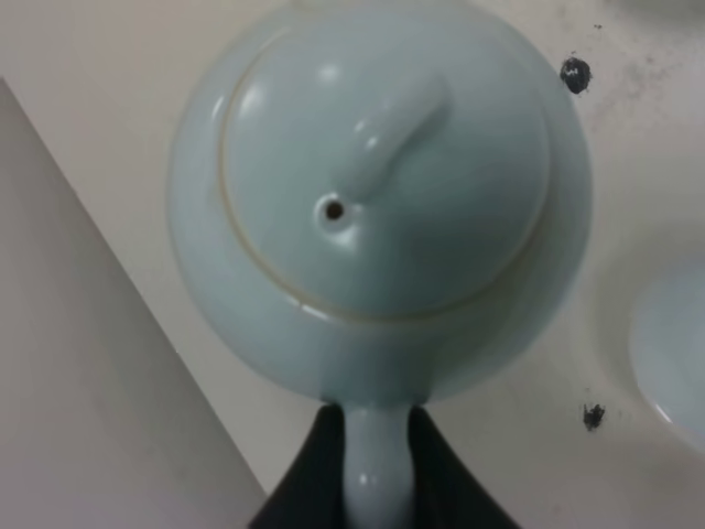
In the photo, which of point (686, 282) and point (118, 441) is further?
point (118, 441)

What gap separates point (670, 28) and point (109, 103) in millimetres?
292

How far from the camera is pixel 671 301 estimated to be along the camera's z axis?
20.8 centimetres

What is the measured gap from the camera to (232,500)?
0.380 meters

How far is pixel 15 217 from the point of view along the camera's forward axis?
0.404m

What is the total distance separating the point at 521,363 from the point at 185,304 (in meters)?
0.204

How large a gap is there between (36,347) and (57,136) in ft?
0.435

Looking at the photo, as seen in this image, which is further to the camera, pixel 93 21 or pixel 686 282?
pixel 93 21

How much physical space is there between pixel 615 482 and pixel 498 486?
49 mm

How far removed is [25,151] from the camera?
42.2cm

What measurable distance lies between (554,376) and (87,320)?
274mm

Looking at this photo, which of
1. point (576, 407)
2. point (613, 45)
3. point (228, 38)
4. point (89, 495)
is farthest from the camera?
point (89, 495)

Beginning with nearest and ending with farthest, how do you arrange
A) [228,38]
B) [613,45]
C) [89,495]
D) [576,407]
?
[613,45], [576,407], [228,38], [89,495]

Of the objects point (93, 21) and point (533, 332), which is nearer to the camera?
point (533, 332)

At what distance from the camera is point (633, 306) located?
8.49 inches

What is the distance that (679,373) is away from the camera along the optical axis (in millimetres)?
212

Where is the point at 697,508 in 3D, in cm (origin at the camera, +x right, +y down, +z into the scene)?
(11.2, 8.0, 21.8)

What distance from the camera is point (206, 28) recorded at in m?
0.310

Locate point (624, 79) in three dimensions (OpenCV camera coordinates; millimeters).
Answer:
(81, -54, 201)

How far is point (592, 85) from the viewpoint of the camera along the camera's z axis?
0.207m

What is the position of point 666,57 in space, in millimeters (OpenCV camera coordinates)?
(90, -58, 192)

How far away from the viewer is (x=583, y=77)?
208mm

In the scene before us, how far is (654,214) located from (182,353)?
272 millimetres
